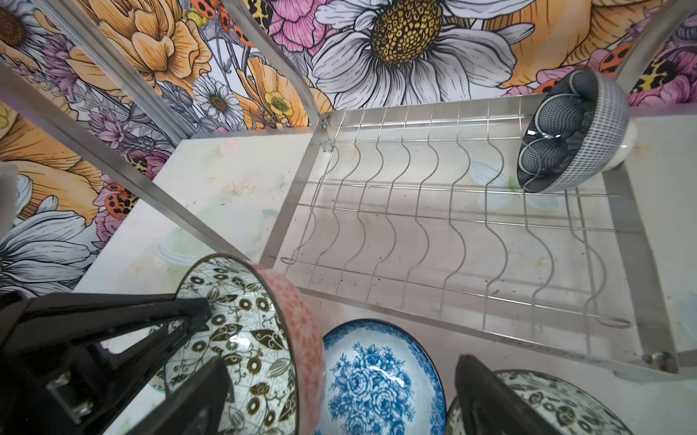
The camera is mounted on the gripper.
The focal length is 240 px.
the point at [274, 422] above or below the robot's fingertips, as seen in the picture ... below
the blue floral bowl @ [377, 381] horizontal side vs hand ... right
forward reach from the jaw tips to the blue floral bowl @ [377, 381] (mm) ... 90
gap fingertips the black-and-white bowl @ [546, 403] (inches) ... 8
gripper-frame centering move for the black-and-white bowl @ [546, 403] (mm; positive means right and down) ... 160, 108
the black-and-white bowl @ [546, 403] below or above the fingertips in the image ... below
